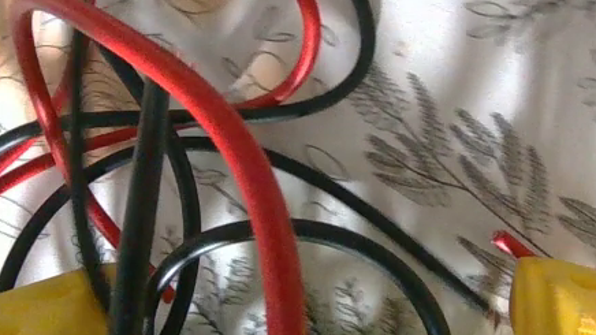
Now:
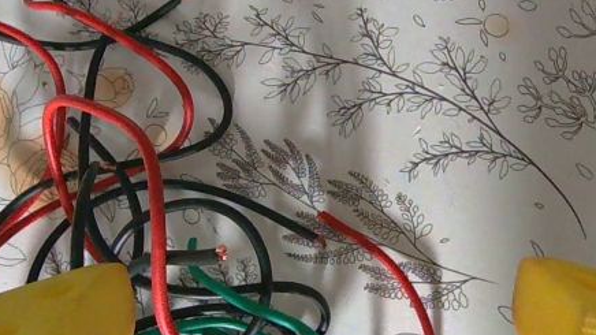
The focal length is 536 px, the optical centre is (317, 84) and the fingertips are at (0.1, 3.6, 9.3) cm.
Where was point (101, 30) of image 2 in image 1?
out of view
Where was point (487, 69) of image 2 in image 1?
out of view
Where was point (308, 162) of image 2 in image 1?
[531, 160]
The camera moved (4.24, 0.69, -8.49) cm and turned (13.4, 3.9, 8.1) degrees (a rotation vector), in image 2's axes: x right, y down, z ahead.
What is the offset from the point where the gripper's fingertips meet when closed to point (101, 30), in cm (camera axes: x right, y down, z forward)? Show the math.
In image 1: out of view, so can't triangulate
Depth by eye ≈ 19.0 cm
Right of the camera = (x - centre x) * depth / focal length = (101 - 317) * 19.0 / 536 = -7.7 cm
Down from the camera = (y - centre y) * depth / focal length = (30 - 84) * 19.0 / 536 = -1.9 cm
From the fingertips = (right, down, depth) - fingertips = (-7.7, -1.9, 19.0) - (0.1, 3.6, 9.3) = (-7.8, -5.5, 9.7) cm
Is that point where the fingertips would close? no
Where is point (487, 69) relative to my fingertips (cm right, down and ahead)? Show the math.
In image 1: out of view, so can't triangulate
Depth by eye ≈ 19.1 cm
Right of the camera = (x - centre x) * depth / focal length = (487 - 317) * 19.1 / 536 = 6.1 cm
Down from the camera = (y - centre y) * depth / focal length = (69 - 84) * 19.1 / 536 = -0.5 cm
From the fingertips = (right, down, depth) - fingertips = (6.1, -0.5, 19.1) - (0.1, 3.6, 9.3) = (6.0, -4.1, 9.8) cm
Is that point where the fingertips would close? no
